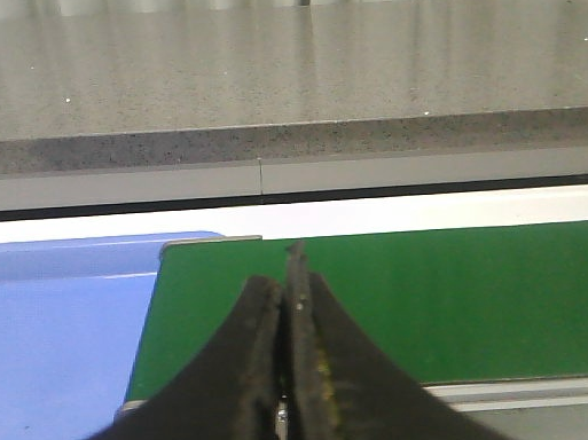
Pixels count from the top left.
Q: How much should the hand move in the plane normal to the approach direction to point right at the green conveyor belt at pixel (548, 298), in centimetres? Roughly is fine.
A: right by 17cm / down by 13cm
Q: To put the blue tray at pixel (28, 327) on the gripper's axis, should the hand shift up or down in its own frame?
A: down
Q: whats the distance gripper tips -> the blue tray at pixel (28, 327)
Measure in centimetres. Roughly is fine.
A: around 40cm
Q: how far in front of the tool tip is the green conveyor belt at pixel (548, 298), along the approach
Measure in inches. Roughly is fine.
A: around 9in
